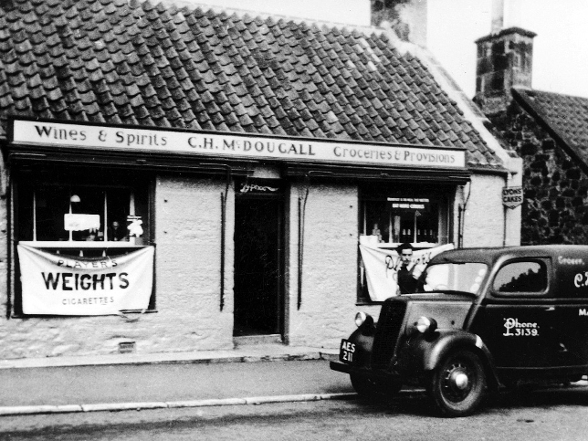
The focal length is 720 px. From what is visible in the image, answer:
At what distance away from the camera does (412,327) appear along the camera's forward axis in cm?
807

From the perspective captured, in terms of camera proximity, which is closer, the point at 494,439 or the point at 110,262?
the point at 494,439

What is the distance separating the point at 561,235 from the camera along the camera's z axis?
1612cm

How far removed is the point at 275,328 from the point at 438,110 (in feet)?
17.7

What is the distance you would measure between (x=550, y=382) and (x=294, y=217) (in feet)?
16.3

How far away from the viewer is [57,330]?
10.4 metres

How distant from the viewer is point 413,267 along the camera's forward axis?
12675mm

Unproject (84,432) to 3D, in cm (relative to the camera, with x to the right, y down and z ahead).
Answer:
(-199, 201, 681)

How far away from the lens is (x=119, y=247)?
1082 cm

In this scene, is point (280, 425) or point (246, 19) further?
point (246, 19)

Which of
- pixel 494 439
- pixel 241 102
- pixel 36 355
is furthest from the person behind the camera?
pixel 241 102

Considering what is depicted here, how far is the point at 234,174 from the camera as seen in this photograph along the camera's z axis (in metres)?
11.3

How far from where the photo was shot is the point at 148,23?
509 inches

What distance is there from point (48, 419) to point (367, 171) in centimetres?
669

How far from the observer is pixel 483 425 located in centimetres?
756

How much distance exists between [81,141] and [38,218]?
1327mm

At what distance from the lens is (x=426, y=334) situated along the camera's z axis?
7932 millimetres

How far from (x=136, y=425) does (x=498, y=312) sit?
4.20 m

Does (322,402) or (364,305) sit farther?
(364,305)

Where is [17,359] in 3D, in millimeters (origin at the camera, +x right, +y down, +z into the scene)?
(-3888, 1954, 10097)

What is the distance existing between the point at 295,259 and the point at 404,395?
3482 mm

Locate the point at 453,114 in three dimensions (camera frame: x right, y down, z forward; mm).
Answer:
(3121, -2075, 14059)

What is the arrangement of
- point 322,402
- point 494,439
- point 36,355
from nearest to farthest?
point 494,439 < point 322,402 < point 36,355
